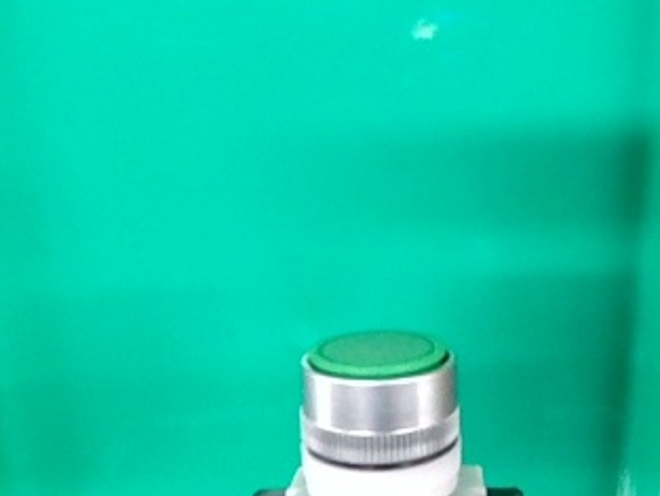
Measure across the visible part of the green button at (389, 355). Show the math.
Actual size ≈ 2.5 cm
Endpoints: (308, 355), (448, 355)
Size in pixels = 448 - 308 = 140 px
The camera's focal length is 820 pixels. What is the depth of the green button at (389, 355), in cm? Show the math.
Depth = focal length * actual size / size in pixels = 820 * 2.5 / 140 = 14.6 cm
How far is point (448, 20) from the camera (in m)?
0.24
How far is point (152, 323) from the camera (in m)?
0.27
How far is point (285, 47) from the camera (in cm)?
24.1
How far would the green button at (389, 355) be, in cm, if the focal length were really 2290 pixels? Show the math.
Depth = focal length * actual size / size in pixels = 2290 * 2.5 / 140 = 40.9 cm
